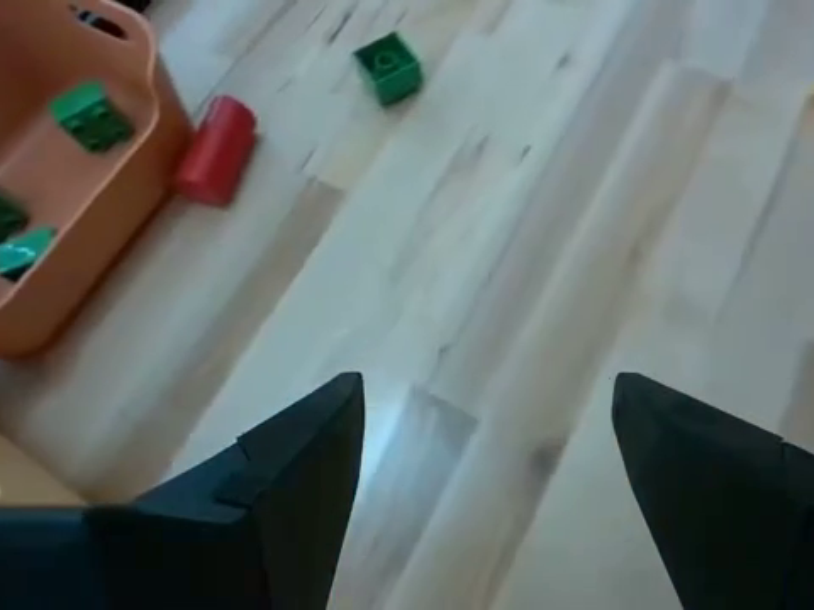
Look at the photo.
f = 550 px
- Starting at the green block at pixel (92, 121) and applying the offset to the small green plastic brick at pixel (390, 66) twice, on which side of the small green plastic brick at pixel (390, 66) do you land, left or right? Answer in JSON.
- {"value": "right"}
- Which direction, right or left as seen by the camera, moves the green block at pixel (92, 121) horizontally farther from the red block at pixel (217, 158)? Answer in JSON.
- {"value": "left"}
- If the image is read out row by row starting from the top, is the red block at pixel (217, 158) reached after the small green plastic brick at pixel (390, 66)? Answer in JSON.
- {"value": "yes"}
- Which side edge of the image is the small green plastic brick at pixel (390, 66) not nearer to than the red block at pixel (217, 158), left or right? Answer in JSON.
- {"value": "left"}
